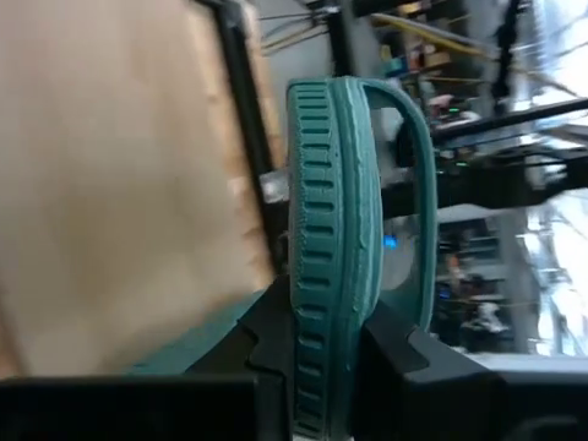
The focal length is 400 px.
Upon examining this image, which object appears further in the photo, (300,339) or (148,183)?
(148,183)

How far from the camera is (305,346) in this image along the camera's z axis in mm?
82

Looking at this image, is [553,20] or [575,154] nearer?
[575,154]

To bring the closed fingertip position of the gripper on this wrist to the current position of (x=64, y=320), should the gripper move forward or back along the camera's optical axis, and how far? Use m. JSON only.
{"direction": "forward", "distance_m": 0.220}

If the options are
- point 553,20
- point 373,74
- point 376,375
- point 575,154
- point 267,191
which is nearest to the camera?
point 376,375

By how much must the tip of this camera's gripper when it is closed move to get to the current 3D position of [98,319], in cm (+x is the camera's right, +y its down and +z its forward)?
(-18.9, 7.3, 25.3)

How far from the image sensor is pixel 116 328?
1.248 feet

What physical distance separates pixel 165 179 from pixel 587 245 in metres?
5.047

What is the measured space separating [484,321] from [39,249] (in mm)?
5223

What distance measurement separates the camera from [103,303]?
14.54 inches

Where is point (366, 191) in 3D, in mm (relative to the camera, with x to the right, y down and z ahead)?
(16, -6, 87)

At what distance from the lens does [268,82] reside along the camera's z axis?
78.7 cm

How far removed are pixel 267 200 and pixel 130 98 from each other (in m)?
0.309

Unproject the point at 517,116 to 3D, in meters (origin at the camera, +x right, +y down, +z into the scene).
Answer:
(0.461, -0.214, 0.836)

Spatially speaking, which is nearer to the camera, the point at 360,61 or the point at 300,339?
the point at 300,339

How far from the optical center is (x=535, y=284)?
4559mm

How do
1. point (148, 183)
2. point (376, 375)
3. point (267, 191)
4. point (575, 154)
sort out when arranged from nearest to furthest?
point (376, 375)
point (148, 183)
point (575, 154)
point (267, 191)

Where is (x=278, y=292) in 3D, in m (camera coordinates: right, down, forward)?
(-0.004, 0.017, 0.093)

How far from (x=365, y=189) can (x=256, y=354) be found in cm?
4.2

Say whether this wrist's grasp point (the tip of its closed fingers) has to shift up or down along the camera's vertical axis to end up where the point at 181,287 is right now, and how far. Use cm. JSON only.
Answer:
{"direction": "down", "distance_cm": 6.1}

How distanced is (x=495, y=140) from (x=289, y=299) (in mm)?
909

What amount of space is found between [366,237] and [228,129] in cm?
58.5

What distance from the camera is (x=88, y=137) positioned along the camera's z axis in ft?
1.254

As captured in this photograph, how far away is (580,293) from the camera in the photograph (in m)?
4.330

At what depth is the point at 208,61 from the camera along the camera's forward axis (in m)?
0.608

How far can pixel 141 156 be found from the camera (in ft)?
1.462

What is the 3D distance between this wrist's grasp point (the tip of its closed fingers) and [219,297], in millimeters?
462
